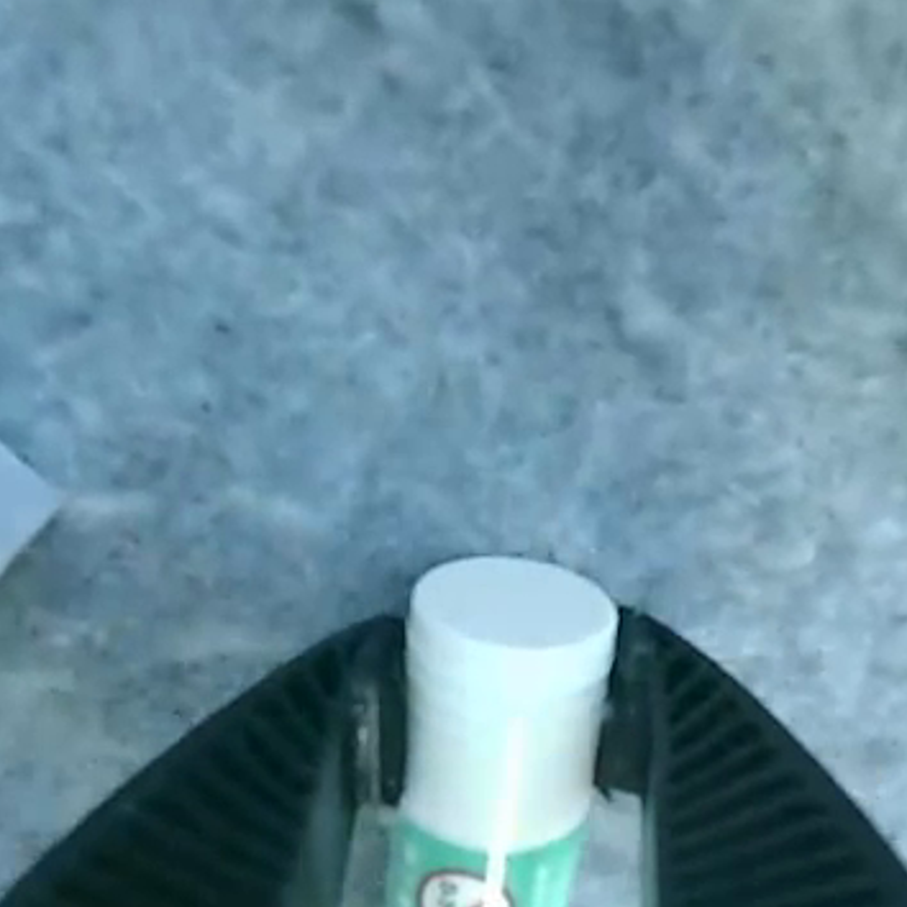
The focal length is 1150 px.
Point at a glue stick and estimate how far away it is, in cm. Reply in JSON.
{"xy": [508, 654], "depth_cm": 10.3}
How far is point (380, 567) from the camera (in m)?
0.119
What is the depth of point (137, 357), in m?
0.111
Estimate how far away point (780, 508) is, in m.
0.116
